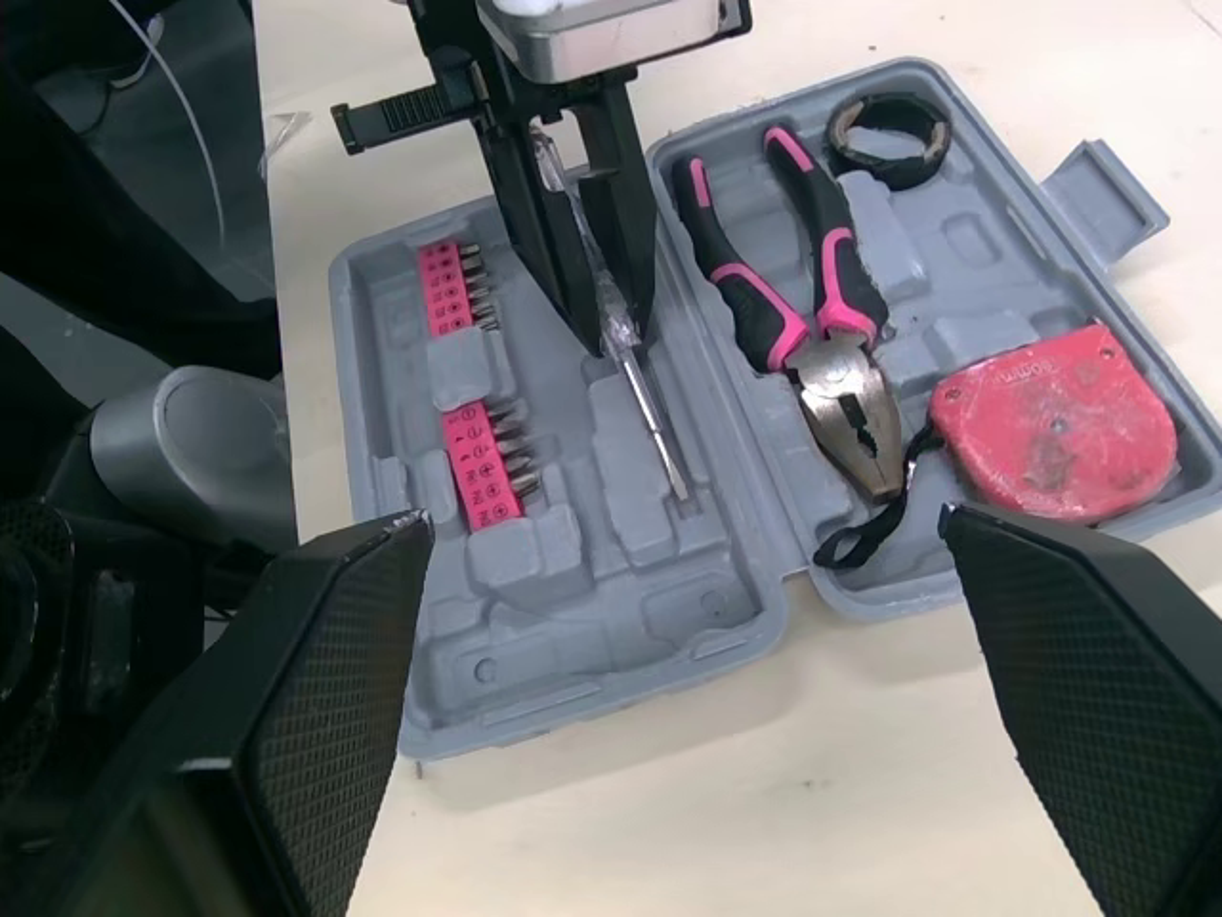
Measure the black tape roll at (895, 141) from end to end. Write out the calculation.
Actual size ≈ 4.4 cm
Endpoints: (827, 141), (949, 141)
Apparent size = 949 - 827 = 122 px
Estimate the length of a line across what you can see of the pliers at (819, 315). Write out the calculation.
Actual size ≈ 4.8 cm
Endpoints: (739, 346), (878, 293)
Apparent size = sqrt((878 - 739)^2 + (346 - 293)^2) = 149 px
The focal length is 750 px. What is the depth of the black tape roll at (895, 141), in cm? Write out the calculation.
Distance from the camera = focal length * actual size / apparent size = 750 * 4.4 / 122 = 27.0 cm
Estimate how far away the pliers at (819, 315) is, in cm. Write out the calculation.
Distance from the camera = focal length * actual size / apparent size = 750 * 4.8 / 149 = 24.2 cm
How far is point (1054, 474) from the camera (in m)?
0.20
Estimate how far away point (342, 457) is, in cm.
27.8
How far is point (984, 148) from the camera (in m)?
0.27
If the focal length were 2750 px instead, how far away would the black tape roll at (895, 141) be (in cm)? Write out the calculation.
Distance from the camera = focal length * actual size / apparent size = 2750 * 4.4 / 122 = 99.2 cm
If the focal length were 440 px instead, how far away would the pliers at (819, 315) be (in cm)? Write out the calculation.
Distance from the camera = focal length * actual size / apparent size = 440 * 4.8 / 149 = 14.2 cm
